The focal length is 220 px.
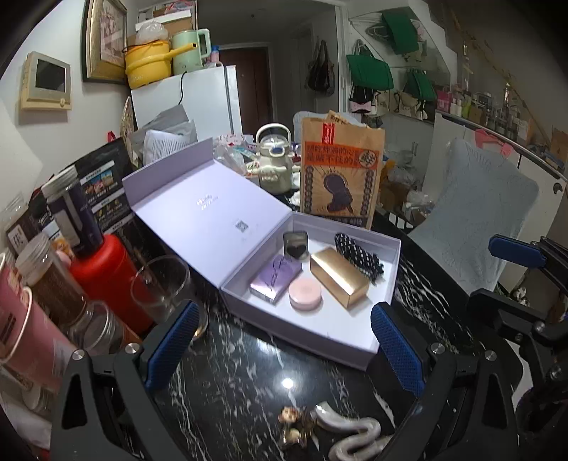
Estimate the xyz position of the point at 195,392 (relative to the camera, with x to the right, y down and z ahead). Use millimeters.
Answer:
(-116, 202, 220)

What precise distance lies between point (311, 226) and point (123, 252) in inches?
13.41

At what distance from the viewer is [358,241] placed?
39.4 cm

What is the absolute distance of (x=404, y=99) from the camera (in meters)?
1.734

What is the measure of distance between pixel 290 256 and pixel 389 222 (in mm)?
277

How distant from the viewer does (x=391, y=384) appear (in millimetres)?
213

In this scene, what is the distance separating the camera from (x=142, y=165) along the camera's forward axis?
522 mm

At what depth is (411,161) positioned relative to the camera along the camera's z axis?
1.899 metres

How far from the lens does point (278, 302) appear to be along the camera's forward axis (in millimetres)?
333

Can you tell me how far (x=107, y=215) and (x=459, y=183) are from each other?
3.568ft

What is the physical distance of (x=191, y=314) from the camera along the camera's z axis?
0.102 meters

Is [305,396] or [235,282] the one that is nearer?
[305,396]

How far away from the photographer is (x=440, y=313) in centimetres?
28.4

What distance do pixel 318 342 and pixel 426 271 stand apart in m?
0.272

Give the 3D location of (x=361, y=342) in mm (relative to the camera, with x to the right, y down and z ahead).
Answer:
(110, 143, 268)

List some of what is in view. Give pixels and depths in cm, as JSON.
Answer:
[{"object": "small brown ornament", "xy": [295, 426], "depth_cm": 17.4}, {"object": "black marble table", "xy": [234, 383], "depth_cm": 23.4}, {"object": "heart", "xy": [295, 250], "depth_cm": 38.9}]

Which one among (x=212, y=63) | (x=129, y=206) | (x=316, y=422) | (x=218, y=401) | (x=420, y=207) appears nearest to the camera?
(x=316, y=422)
